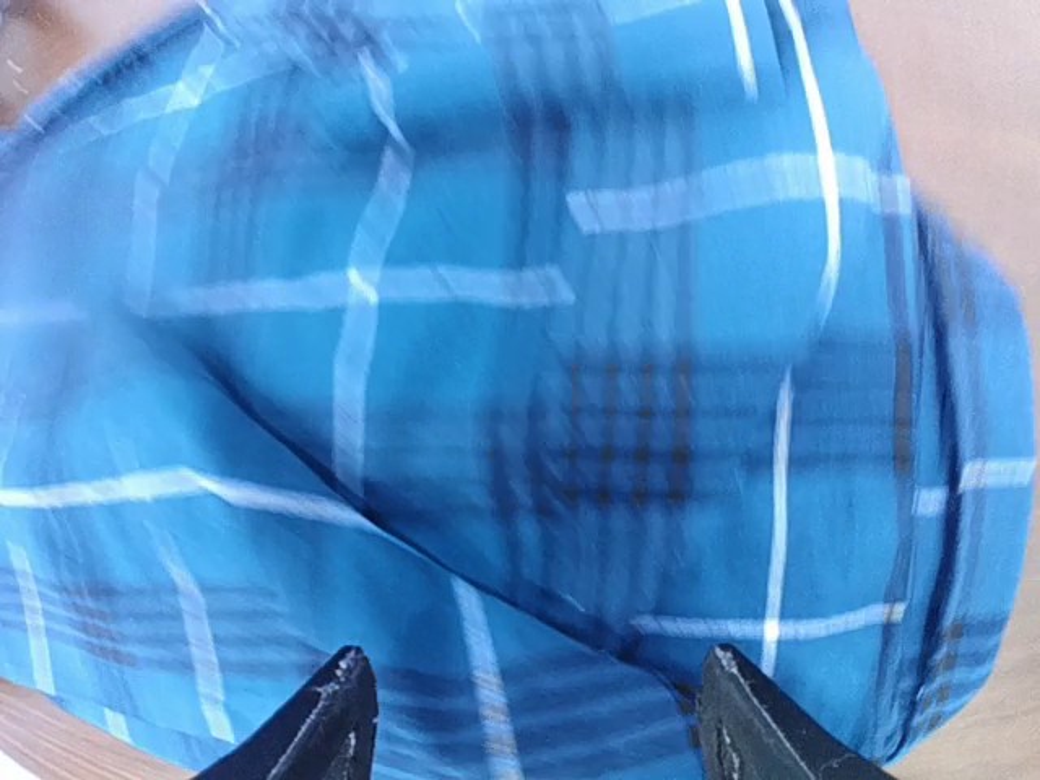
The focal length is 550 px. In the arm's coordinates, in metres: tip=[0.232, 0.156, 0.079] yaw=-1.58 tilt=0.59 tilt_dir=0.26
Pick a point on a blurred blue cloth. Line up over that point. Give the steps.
Blurred blue cloth: at (537, 325)
Going straight down, the gripper lands at: (571, 612)
Error right in the image: about -0.008 m
Error up in the image: about 0.080 m
Image right, in the arm's axes = (cos(yaw), sin(yaw)) = (cos(-1.58), sin(-1.58)) = (-0.009, -1.000)
Image up, in the arm's axes = (-sin(yaw), cos(yaw)) = (1.000, -0.009)
Move = error right * image right + error up * image up = -0.008 * (-0.009, -1.000) + 0.080 * (1.000, -0.009) = (0.080, 0.007) m
Goal = tip + move = (0.232, 0.156) + (0.080, 0.007) = (0.312, 0.163) m
Length of the move = sqrt(0.080^2 + 0.007^2) = 0.080 m
Already lined up (within 0.02 m)? 0.080 >= 0.02, so no
